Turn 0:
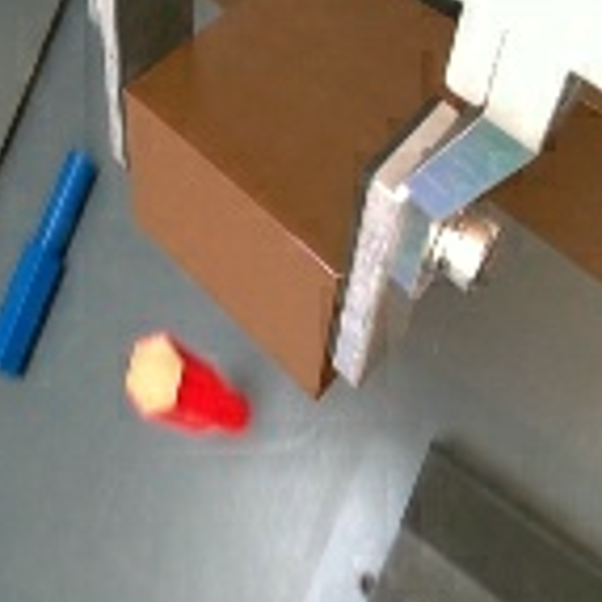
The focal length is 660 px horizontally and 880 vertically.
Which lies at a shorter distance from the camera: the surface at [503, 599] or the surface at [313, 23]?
the surface at [313, 23]
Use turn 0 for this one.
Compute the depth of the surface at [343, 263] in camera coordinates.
5.3 in
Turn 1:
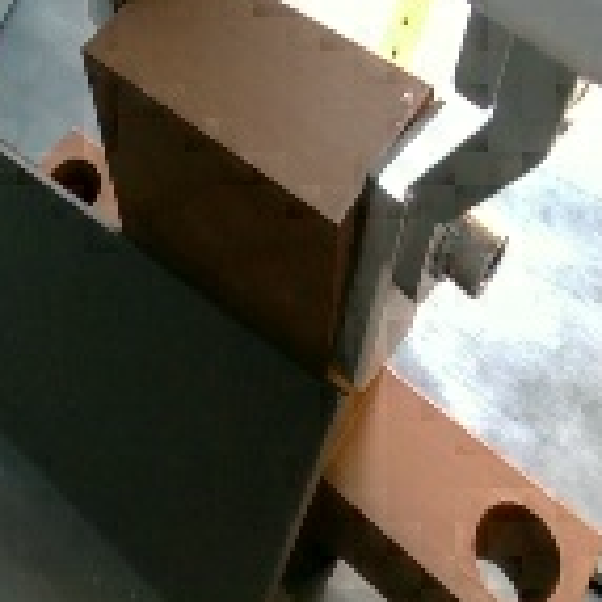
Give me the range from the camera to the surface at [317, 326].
5.0 in
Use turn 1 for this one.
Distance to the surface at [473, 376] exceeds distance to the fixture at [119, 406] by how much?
9.2 in
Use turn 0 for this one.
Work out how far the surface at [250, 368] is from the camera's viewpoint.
13.0 in
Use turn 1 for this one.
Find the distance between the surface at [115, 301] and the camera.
5.8 in
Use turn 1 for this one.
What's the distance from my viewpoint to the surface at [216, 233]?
5.1 in
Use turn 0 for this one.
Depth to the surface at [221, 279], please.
6.2 in
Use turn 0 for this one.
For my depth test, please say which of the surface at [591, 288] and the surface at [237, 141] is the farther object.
the surface at [591, 288]
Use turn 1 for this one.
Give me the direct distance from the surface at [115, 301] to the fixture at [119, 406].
0.7 in
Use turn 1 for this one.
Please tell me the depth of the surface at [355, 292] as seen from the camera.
4.8 in
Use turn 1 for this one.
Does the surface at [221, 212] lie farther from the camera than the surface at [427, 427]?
no
